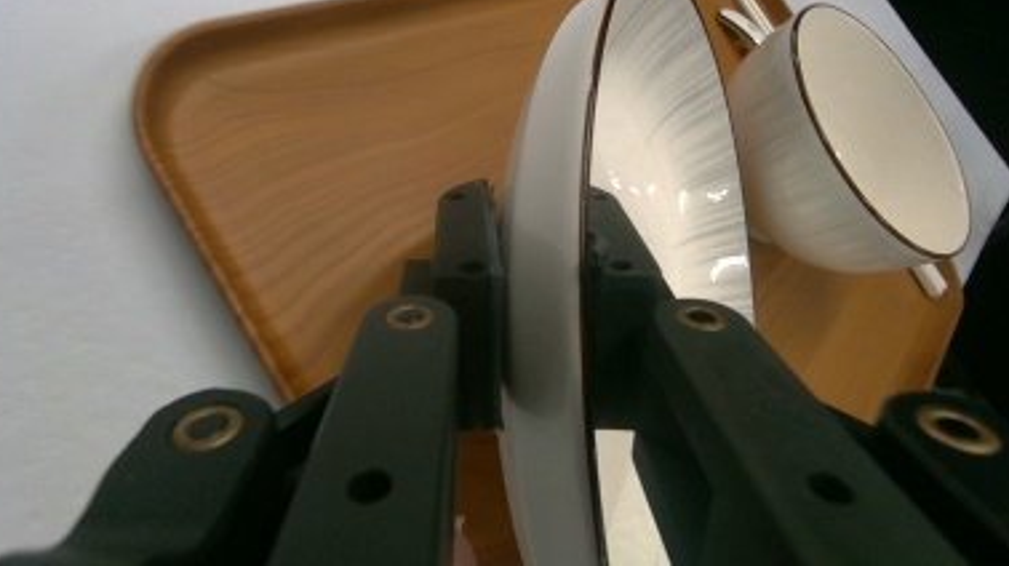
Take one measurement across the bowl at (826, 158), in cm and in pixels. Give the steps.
Real size ≈ 11.3 cm
Edges: (825, 6), (868, 270)
Size in the image = √((868 - 825)² + (270 - 6)²) = 267 px
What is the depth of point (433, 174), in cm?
19.3
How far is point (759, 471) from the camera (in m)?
0.052
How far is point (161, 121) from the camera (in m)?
0.152
